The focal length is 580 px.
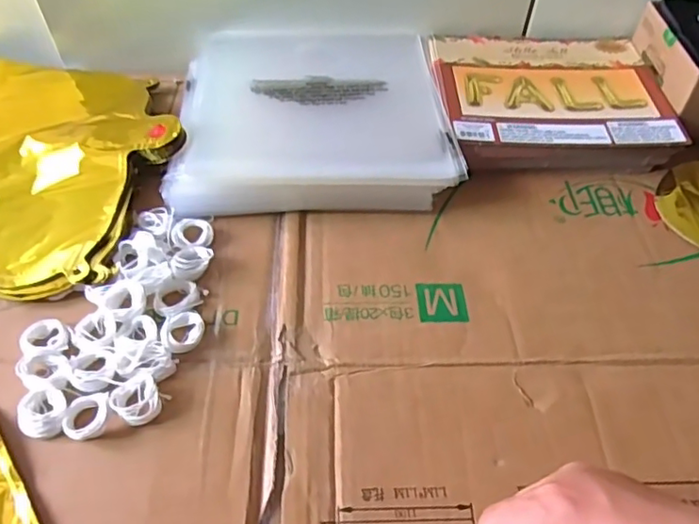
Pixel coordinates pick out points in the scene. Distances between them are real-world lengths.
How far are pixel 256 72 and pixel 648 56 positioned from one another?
14.32 inches

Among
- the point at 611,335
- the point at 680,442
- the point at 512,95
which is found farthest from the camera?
the point at 512,95

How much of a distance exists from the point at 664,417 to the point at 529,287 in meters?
0.116

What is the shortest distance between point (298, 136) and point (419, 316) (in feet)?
0.594

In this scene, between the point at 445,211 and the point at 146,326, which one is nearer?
the point at 146,326

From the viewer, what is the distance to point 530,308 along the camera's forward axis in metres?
0.402

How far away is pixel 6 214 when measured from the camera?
0.442 meters

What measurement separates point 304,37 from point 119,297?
1.096 feet

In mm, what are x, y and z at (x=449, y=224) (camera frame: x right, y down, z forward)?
(78, -29, 453)

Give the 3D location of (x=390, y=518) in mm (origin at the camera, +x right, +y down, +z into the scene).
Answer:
(22, 140, 317)

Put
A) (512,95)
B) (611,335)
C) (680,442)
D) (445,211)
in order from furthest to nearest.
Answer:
(512,95)
(445,211)
(611,335)
(680,442)

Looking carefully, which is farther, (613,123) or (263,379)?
(613,123)

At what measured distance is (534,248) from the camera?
43.9cm

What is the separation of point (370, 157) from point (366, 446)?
223 mm

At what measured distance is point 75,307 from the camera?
1.288 feet

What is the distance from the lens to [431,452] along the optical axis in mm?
338

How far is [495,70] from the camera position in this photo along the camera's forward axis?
1.759 ft

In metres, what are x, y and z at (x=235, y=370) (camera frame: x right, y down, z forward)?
(-0.072, 0.069, 0.370)

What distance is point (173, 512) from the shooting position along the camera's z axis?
317mm

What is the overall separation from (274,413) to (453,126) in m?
0.273

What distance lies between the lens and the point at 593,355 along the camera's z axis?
37.8cm

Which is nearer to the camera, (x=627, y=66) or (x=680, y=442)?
(x=680, y=442)

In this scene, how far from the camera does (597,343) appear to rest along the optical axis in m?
0.384
